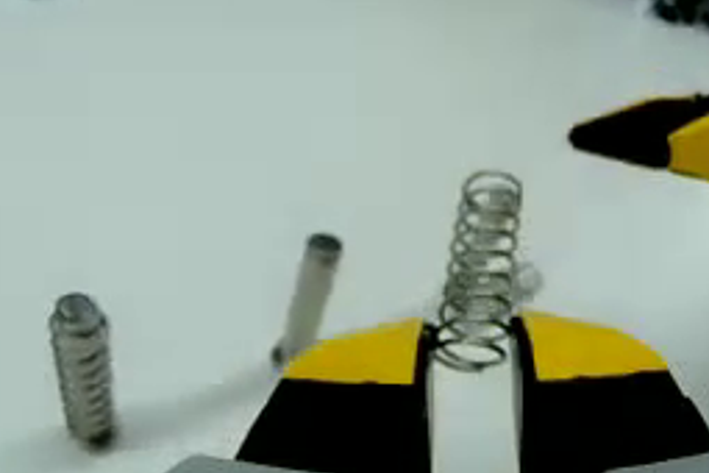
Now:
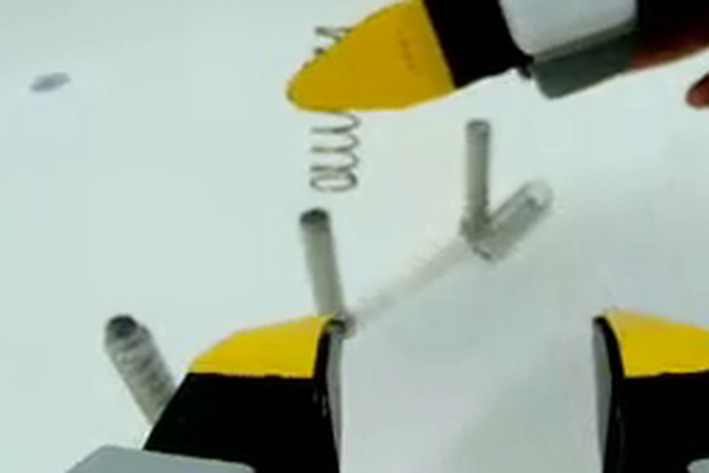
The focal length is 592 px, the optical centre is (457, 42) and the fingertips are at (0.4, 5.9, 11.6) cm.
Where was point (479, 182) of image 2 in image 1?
[470, 250]
